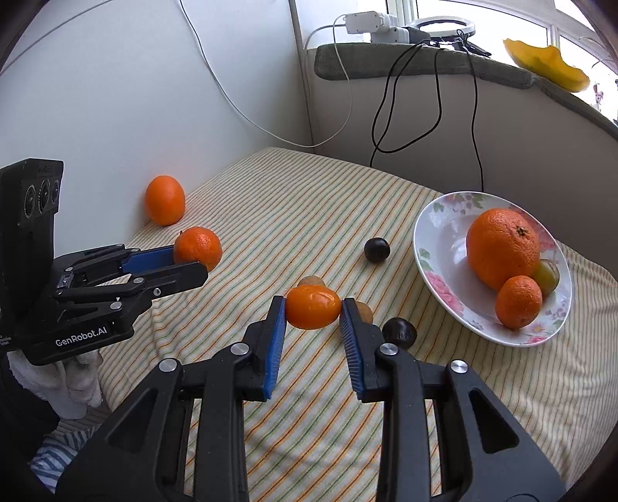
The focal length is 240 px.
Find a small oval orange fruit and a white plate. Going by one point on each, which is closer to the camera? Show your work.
Small oval orange fruit: pixel (312, 306), depth ≈ 11.1 cm
White plate: pixel (440, 227), depth ≈ 20.6 cm
Comparison: 11.1 < 20.6
Answer: small oval orange fruit
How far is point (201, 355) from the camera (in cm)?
16.7
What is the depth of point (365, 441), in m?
0.109
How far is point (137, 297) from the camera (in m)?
0.102
